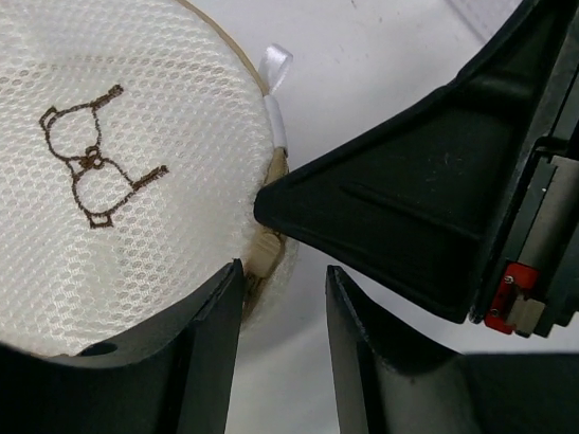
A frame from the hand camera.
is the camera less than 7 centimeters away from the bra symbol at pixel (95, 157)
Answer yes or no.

No

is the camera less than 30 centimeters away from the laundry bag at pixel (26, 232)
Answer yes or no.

Yes

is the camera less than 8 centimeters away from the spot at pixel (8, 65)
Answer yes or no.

No

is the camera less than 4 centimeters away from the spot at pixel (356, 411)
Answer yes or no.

No

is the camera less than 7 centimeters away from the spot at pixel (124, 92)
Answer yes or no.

No

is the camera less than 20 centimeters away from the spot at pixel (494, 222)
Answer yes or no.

Yes

